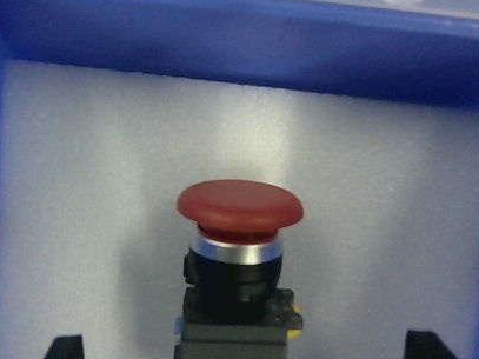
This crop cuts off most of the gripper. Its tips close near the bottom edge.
offset from gripper axis to the white foam = 5.6 cm right, 4.4 cm up
the red-capped button near (234, 210) fingertip range = 4.0 cm
the white foam distance to camera = 19.1 cm
